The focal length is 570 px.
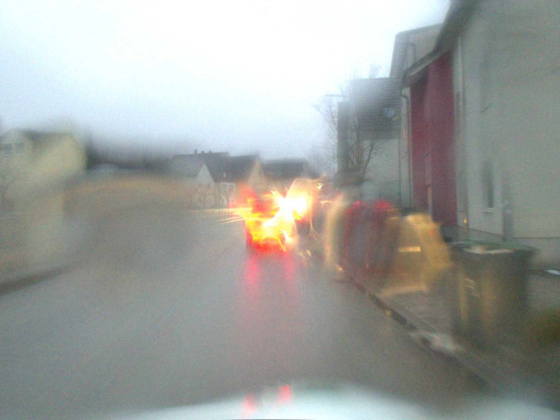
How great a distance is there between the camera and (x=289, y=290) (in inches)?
414

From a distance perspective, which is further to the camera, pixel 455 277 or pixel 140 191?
pixel 140 191

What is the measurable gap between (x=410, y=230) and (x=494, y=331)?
6.82 metres

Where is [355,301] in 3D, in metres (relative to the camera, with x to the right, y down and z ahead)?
(1.26, 1.46, 9.46)

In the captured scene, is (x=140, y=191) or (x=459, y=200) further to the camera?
(x=140, y=191)

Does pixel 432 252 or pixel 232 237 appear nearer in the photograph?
pixel 432 252

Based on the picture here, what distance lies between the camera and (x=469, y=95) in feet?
61.2

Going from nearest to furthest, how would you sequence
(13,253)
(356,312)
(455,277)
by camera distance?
(455,277), (356,312), (13,253)

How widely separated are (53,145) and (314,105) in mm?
48369

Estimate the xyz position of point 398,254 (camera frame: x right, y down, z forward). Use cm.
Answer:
(261, 94, 1249)

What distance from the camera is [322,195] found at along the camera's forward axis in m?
44.5

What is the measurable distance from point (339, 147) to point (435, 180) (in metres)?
4.99

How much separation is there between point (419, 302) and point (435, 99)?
1415cm

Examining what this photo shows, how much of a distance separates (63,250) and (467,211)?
12751 mm

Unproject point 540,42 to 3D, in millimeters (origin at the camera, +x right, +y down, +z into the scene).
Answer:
(2211, -1356, 4844)

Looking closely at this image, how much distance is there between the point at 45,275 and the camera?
11277mm

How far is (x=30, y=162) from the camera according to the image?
56528mm

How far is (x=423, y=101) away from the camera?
24107 millimetres

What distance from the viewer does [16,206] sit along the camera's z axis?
5660 centimetres

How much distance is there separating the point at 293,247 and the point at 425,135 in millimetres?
8237

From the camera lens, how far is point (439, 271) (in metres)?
12.8

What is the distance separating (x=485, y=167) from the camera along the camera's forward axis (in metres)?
16.4

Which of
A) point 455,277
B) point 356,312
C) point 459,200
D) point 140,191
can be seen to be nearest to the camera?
point 455,277
